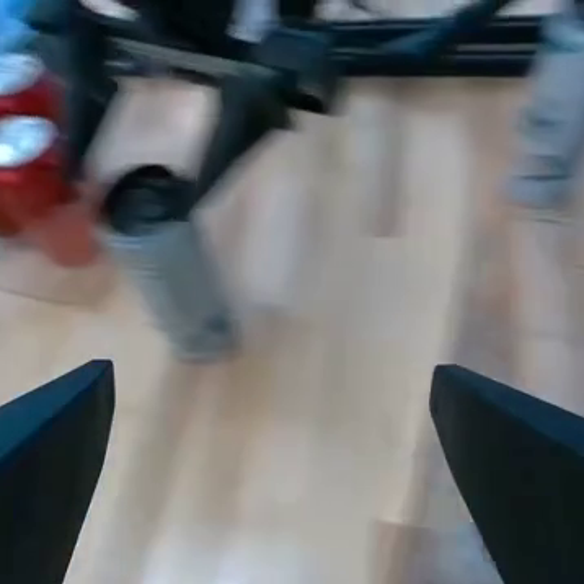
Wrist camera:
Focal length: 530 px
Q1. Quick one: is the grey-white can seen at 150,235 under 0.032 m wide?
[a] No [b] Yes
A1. [a] No

